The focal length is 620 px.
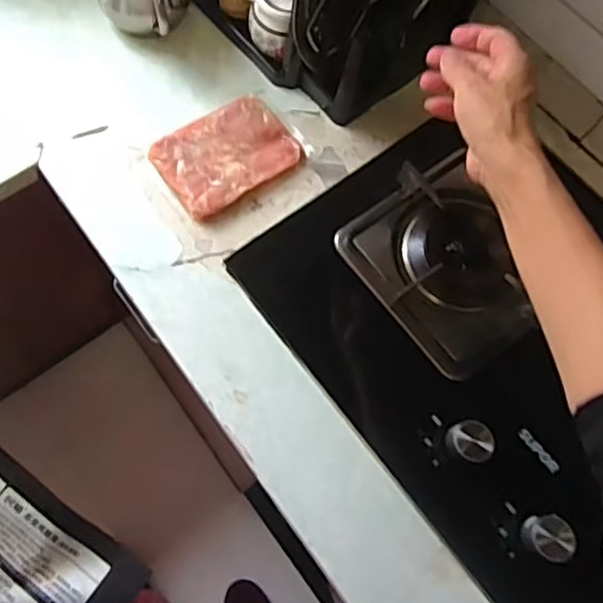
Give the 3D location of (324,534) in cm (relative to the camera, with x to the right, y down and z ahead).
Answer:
(1.9, 22.7, 63.4)

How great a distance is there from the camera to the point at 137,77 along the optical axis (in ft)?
2.517

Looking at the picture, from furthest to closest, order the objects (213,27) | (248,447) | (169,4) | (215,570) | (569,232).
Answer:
(215,570), (213,27), (169,4), (248,447), (569,232)

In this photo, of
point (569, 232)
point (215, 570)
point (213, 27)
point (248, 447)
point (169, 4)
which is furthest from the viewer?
point (215, 570)

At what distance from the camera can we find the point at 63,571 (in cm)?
42.3

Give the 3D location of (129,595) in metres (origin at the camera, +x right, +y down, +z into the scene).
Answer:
(-0.119, 0.198, 0.427)

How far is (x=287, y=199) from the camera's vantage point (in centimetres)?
73.7

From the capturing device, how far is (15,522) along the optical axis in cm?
41.3

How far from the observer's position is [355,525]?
0.639 meters

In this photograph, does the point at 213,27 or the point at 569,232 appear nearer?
the point at 569,232

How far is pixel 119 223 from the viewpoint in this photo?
0.697m

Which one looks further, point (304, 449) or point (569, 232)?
point (304, 449)

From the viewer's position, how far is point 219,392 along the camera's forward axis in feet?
2.157

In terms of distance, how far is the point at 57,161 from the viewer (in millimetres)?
710

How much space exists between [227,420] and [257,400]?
37 mm

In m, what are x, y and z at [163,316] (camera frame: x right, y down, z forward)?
(-0.155, 0.016, 0.680)

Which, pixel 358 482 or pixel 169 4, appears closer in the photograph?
pixel 358 482

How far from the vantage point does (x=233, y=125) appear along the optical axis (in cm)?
74.4

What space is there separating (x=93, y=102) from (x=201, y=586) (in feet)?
3.235

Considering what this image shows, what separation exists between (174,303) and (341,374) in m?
0.343

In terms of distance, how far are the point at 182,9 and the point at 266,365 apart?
0.488 meters

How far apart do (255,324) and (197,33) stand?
17.26 inches

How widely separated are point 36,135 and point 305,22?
351 mm
